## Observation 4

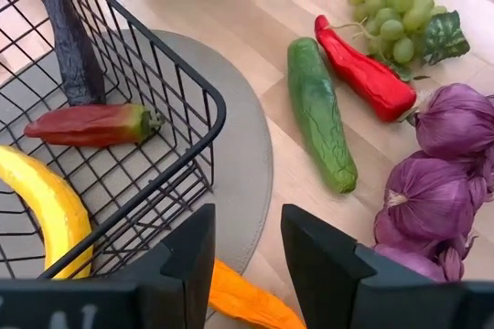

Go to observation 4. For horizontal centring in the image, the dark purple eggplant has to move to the right.
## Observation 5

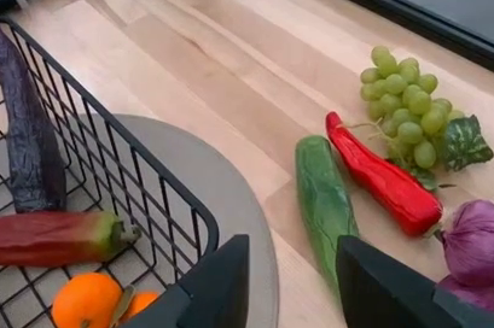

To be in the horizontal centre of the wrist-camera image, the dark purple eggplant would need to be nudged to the right.
